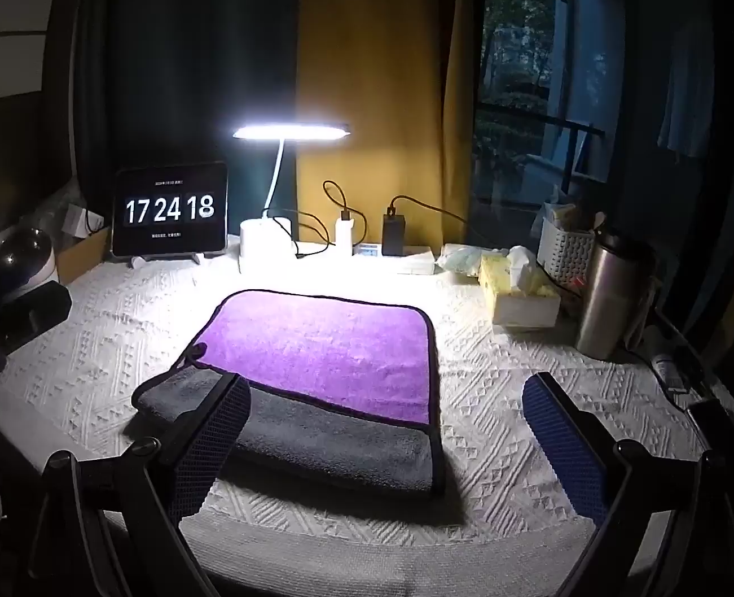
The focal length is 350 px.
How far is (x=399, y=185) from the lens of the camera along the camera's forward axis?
59.4 centimetres

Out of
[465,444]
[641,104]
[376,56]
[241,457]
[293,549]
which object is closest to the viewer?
[293,549]

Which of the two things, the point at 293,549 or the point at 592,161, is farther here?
the point at 592,161

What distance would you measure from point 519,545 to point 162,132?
85.3 centimetres

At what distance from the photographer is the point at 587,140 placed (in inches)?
76.87

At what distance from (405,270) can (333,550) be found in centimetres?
47.9

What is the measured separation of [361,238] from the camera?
67.5 centimetres

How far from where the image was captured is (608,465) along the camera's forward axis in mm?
58

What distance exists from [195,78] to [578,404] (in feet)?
2.710

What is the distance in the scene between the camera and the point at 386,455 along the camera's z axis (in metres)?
0.275

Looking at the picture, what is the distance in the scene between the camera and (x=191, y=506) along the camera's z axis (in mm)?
69

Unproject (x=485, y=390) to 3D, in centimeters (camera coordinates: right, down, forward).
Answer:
(13.1, 10.5, 36.5)

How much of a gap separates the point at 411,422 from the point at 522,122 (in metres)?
2.390

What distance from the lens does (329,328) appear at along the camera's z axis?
17.98 inches

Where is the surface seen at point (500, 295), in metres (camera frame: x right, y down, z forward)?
(0.170, -0.002, 0.421)

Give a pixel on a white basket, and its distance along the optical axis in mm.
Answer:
[566, 250], 526 mm

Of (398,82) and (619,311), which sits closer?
(619,311)

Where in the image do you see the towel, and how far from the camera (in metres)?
(329, 346), 0.422 metres

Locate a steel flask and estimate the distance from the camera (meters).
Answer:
[614, 292], 0.351 meters

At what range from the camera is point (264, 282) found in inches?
21.86
